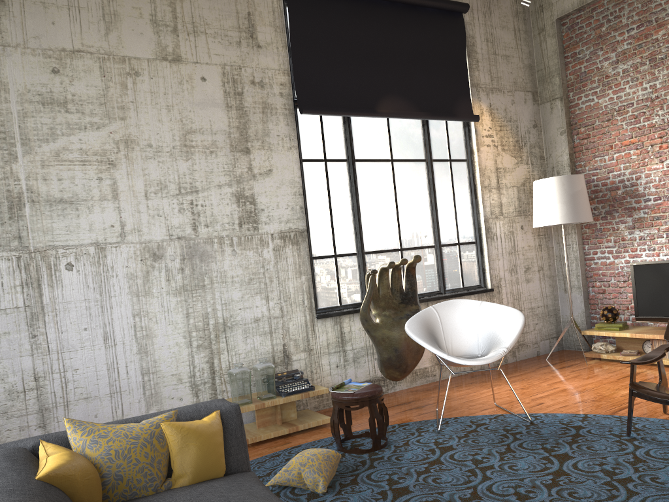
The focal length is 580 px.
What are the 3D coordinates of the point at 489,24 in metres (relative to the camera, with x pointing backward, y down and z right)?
(-7.45, -3.15, 1.99)

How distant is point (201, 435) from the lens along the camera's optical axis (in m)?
2.68

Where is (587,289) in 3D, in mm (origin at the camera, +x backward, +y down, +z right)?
(-7609, 265, 3318)

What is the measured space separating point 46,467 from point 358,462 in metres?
2.51

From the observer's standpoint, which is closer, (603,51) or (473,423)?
(473,423)

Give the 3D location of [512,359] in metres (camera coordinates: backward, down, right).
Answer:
(-7.39, 1.14, 2.27)

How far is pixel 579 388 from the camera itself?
18.9 ft

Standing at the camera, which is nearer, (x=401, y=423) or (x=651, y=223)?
(x=401, y=423)

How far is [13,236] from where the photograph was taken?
183 inches

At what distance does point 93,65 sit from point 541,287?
592 cm

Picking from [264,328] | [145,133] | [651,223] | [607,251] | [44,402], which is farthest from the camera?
[607,251]

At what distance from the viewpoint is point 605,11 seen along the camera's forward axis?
704 cm

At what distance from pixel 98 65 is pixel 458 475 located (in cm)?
442

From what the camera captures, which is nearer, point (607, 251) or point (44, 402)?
point (44, 402)

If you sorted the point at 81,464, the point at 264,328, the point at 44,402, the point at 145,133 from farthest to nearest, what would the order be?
the point at 264,328 → the point at 145,133 → the point at 44,402 → the point at 81,464

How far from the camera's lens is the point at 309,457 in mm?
3929

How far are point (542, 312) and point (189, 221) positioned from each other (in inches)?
191

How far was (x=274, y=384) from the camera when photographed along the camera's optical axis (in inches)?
202

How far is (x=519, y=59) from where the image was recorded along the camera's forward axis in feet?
25.3

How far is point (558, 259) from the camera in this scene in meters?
7.84

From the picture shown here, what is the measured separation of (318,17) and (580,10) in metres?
3.54

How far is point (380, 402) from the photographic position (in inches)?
180

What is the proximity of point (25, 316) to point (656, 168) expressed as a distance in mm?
6705
